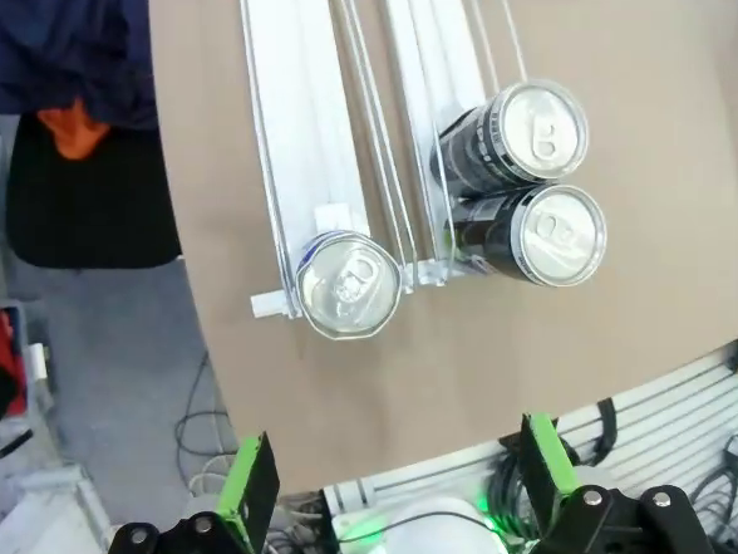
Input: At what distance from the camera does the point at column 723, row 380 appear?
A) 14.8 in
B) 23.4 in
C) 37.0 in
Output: B) 23.4 in
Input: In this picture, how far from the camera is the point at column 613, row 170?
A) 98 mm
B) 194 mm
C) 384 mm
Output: C) 384 mm
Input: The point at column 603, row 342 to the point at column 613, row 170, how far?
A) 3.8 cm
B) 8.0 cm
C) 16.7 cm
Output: C) 16.7 cm
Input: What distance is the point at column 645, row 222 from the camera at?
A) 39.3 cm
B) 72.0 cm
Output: A) 39.3 cm
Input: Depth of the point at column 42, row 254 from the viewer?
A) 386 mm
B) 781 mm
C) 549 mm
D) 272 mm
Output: B) 781 mm
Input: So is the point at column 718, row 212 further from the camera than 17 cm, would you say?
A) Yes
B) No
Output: A) Yes
